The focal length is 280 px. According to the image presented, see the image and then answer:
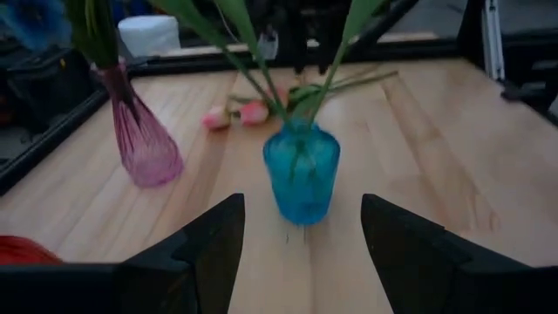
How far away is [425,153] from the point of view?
35.3 centimetres

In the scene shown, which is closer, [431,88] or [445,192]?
[445,192]

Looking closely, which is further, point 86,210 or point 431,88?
point 431,88

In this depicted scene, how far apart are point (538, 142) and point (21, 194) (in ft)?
2.16

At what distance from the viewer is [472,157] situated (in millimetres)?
341

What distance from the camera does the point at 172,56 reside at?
683 millimetres

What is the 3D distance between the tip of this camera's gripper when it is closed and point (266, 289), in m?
0.16

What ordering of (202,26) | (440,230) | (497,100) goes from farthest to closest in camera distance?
(497,100) → (202,26) → (440,230)

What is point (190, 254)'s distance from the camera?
0.06 meters

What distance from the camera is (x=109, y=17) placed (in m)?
0.26

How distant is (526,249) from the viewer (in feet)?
0.80

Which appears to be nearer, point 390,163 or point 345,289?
point 345,289

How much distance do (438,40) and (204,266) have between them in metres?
0.71

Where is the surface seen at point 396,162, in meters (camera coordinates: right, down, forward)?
(0.142, 0.004, 0.346)

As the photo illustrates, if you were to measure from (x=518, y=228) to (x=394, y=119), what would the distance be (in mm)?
209

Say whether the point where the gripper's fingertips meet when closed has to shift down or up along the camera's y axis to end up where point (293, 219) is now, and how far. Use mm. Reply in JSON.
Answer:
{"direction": "down", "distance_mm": 41}

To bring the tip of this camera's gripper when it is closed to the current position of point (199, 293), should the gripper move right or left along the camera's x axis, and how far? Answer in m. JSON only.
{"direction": "left", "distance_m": 0.028}

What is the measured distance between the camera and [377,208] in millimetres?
92

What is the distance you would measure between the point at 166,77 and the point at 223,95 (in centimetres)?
18.7

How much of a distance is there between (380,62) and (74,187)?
0.58m

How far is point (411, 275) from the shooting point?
0.07 m

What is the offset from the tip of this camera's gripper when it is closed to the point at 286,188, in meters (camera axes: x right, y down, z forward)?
(-0.005, 0.007, 0.148)

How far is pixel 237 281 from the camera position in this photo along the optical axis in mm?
244

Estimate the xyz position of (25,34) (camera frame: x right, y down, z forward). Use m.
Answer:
(-0.138, -0.068, 0.152)

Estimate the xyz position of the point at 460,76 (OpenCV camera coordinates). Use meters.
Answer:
(0.329, -0.152, 0.511)

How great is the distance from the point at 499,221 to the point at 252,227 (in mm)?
239

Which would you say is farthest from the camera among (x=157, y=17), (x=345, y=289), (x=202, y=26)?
(x=157, y=17)
